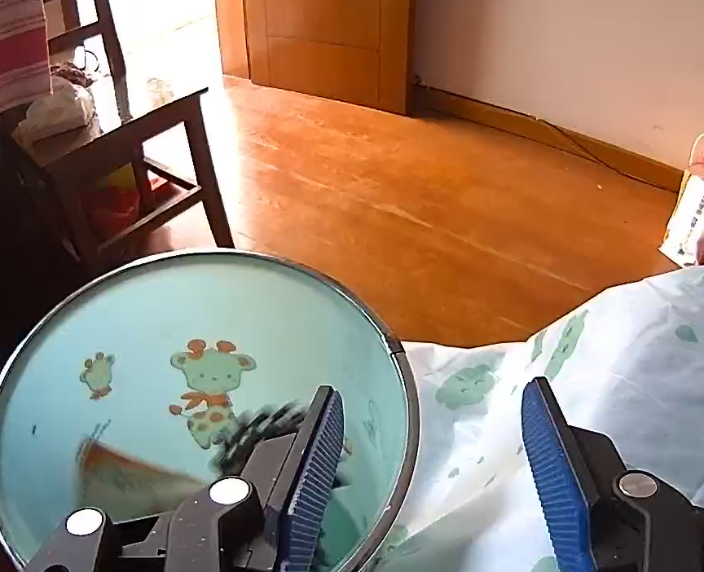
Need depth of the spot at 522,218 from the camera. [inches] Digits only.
52.3
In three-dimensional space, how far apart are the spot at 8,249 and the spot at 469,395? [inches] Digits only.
38.9
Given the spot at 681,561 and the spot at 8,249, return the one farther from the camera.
spot at 8,249
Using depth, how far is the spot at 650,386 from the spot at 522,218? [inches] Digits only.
47.3
